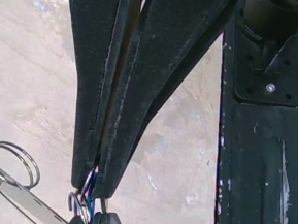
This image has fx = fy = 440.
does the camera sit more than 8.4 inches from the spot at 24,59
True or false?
true
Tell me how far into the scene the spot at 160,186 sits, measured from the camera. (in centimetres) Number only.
42.1
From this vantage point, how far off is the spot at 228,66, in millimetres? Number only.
484
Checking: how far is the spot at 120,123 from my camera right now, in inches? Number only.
4.6
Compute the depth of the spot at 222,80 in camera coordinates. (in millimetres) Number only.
480
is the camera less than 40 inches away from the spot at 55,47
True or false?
true
